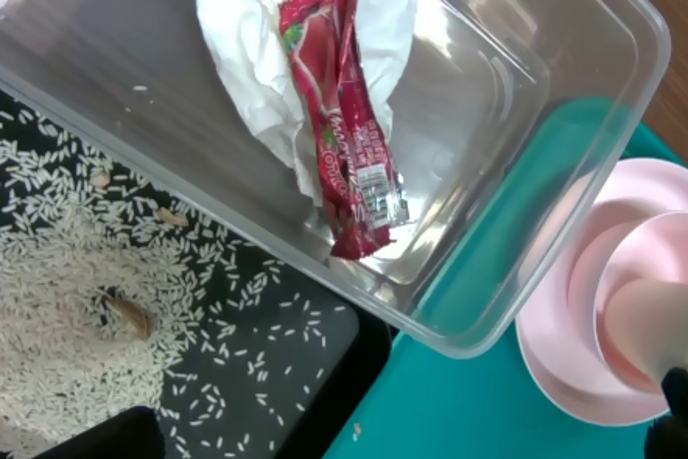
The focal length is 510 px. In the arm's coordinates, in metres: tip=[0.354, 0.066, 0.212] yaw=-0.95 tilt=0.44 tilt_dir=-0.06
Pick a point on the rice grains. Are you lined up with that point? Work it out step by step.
Rice grains: at (33, 271)
Going straight down, the gripper lands at: (300, 271)
Gap right in the picture ≈ -0.136 m
Gap up in the picture ≈ 0.004 m
Picture right, in the arm's axes = (cos(yaw), sin(yaw)) = (cos(-0.95), sin(-0.95)) = (0.582, -0.813)
Picture up, in the arm's axes = (-sin(yaw), cos(yaw)) = (0.813, 0.582)
Move = gap right × picture right + gap up × picture up = -0.136 × (0.582, -0.813) + 0.004 × (0.813, 0.582) = (-0.076, 0.113) m
Goal = tip + move = (0.354, 0.066) + (-0.076, 0.113) = (0.278, 0.179) m
Distance to move = √((-0.076)² + 0.113²) = 0.136 m
Lined up (within 0.02 m)? 0.136 ≥ 0.02, so no
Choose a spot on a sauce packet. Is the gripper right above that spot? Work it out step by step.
Sauce packet: at (335, 123)
Going straight down, the gripper lands at: (300, 271)
Gap right in the picture ≈ 0.014 m
Gap up in the picture ≈ 0.080 m
Picture right, in the arm's axes = (cos(yaw), sin(yaw)) = (cos(-0.95), sin(-0.95)) = (0.582, -0.813)
Picture up, in the arm's axes = (-sin(yaw), cos(yaw)) = (0.813, 0.582)
Move = gap right × picture right + gap up × picture up = 0.014 × (0.582, -0.813) + 0.080 × (0.813, 0.582) = (0.073, 0.035) m
Goal = tip + move = (0.354, 0.066) + (0.073, 0.035) = (0.427, 0.101) m
Distance to move = √(0.073² + 0.035²) = 0.081 m
Lined up (within 0.02 m)? 0.081 ≥ 0.02, so no
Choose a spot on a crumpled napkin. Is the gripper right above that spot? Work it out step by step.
Crumpled napkin: at (243, 38)
Going straight down, the gripper lands at: (300, 271)
Gap right in the picture ≈ -0.029 m
Gap up in the picture ≈ 0.121 m
Picture right, in the arm's axes = (cos(yaw), sin(yaw)) = (cos(-0.95), sin(-0.95)) = (0.582, -0.813)
Picture up, in the arm's axes = (-sin(yaw), cos(yaw)) = (0.813, 0.582)
Move = gap right × picture right + gap up × picture up = -0.029 × (0.582, -0.813) + 0.121 × (0.813, 0.582) = (0.081, 0.094) m
Goal = tip + move = (0.354, 0.066) + (0.081, 0.094) = (0.435, 0.160) m
Distance to move = √(0.081² + 0.094²) = 0.124 m
Lined up (within 0.02 m)? 0.124 ≥ 0.02, so no
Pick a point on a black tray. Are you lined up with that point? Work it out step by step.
Black tray: at (315, 349)
Going straight down, the gripper lands at: (300, 271)
Gap right in the picture ≈ 0.009 m
Gap up in the picture ≈ -0.048 m
Picture right, in the arm's axes = (cos(yaw), sin(yaw)) = (cos(-0.95), sin(-0.95)) = (0.582, -0.813)
Picture up, in the arm's axes = (-sin(yaw), cos(yaw)) = (0.813, 0.582)
Move = gap right × picture right + gap up × picture up = 0.009 × (0.582, -0.813) + (-0.048) × (0.813, 0.582) = (-0.034, -0.035) m
Goal = tip + move = (0.354, 0.066) + (-0.034, -0.035) = (0.320, 0.031) m
Distance to move = √((-0.034)² + (-0.035)²) = 0.049 m
Lined up (within 0.02 m)? 0.049 ≥ 0.02, so no
